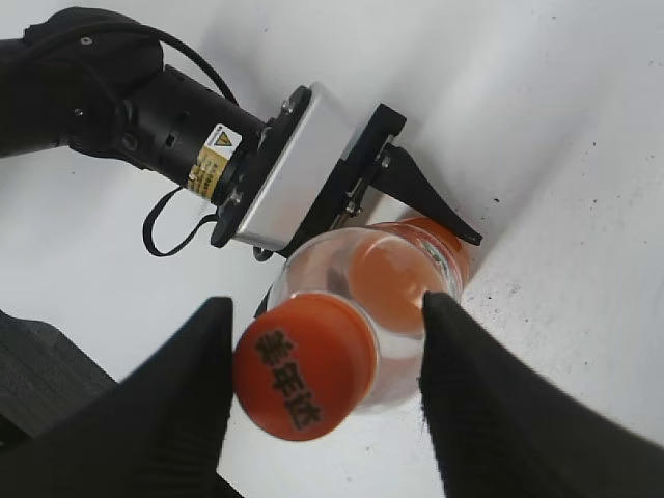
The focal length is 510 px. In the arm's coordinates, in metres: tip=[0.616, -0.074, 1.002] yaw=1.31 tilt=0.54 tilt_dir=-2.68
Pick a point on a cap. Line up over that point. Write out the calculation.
Cap: pixel (303, 365)
Spot straight below the gripper: (329, 336)
Gap right in the picture ≈ 0.001 m
Gap up in the picture ≈ -0.002 m
Picture right, in the arm's axes = (cos(yaw), sin(yaw)) = (cos(1.31), sin(1.31)) = (0.258, 0.966)
Picture up, in the arm's axes = (-sin(yaw), cos(yaw)) = (-0.966, 0.258)
Move = gap right · picture right + gap up · picture up = 0.001 · (0.258, 0.966) + (-0.002) · (-0.966, 0.258) = (0.002, 0.000) m
New position = tip + move = (0.616, -0.074) + (0.002, 0.000) = (0.618, -0.074) m
Length of the move = √(0.002² + 0.000²) = 0.002 m
Lined up already (within 0.02 m)? 0.002 < 0.02, so yes
